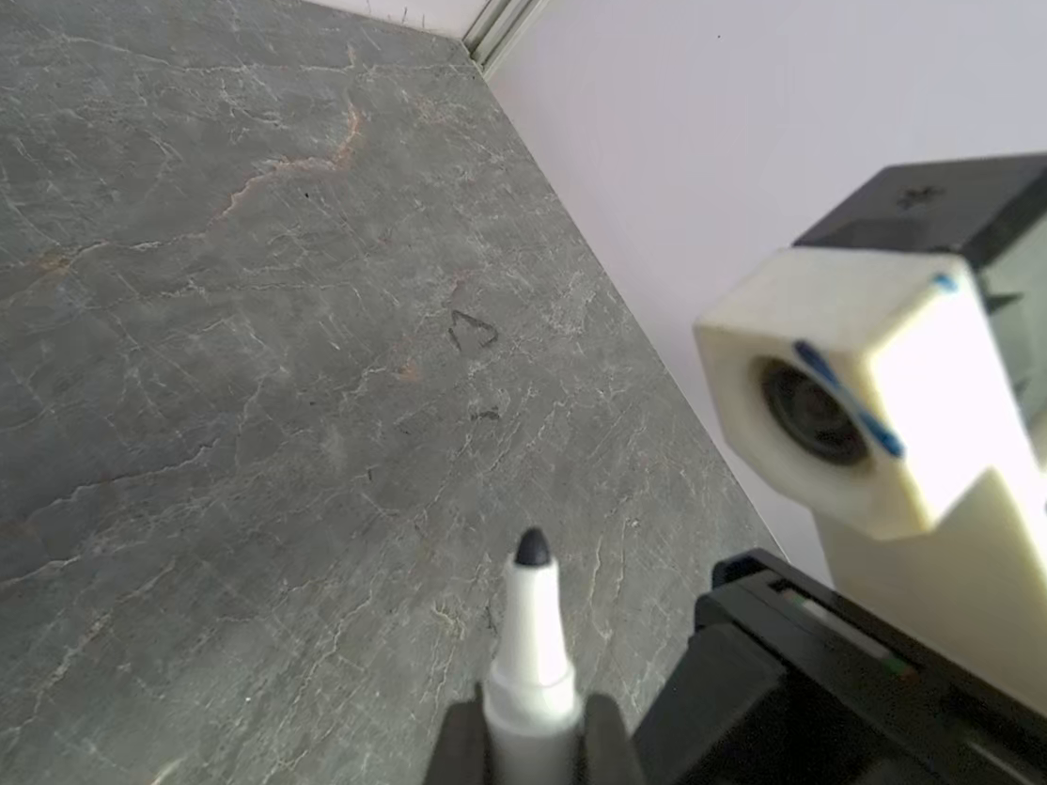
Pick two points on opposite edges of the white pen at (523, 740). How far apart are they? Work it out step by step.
Actual size: about 1.1 cm
Opposite edges: (489, 742), (577, 738)
Apparent size = sqrt((577 - 489)^2 + (742 - 738)^2) = 88 px
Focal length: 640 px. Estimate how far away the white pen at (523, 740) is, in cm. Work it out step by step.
Distance = focal length * actual size / apparent size = 640 * 1.1 / 88 = 8.0 cm
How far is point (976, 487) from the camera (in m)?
0.085
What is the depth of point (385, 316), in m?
0.401
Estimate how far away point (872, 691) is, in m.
0.113
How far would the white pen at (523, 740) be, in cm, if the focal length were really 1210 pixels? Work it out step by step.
Distance = focal length * actual size / apparent size = 1210 * 1.1 / 88 = 15.1 cm
